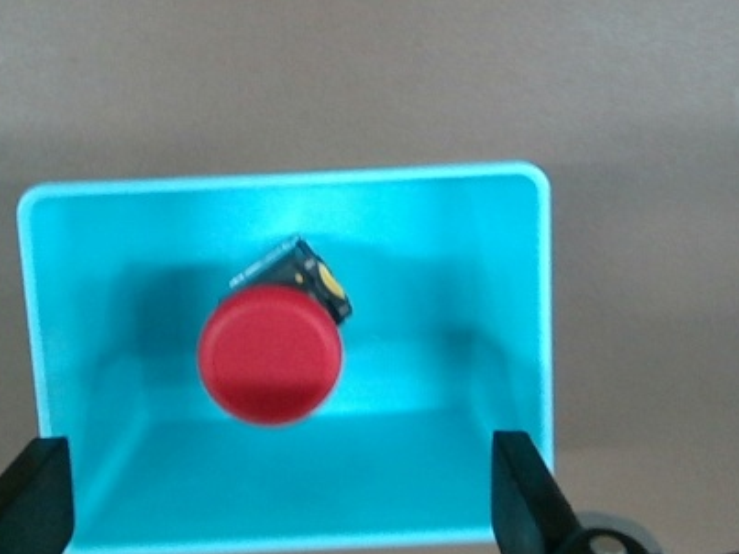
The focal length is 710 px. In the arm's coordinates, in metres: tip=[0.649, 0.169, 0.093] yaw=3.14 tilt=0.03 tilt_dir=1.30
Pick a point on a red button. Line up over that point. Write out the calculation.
Red button: pixel (270, 347)
Where the gripper would land: (292, 402)
Error right in the picture ≈ -0.005 m
Error up in the picture ≈ 0.016 m
Picture right, in the arm's axes = (cos(yaw), sin(yaw)) = (cos(3.14), sin(3.14)) = (-1.000, 0.002)
Picture up, in the arm's axes = (-sin(yaw), cos(yaw)) = (-0.002, -1.000)
Move = error right × picture right + error up × picture up = -0.005 × (-1.000, 0.002) + 0.016 × (-0.002, -1.000) = (0.005, -0.016) m
New position = tip + move = (0.649, 0.169) + (0.005, -0.016) = (0.654, 0.153) m
Length of the move = √(0.005² + (-0.016)²) = 0.017 m
Lined up before moving (within 0.02 m)? 0.017 < 0.02, so yes
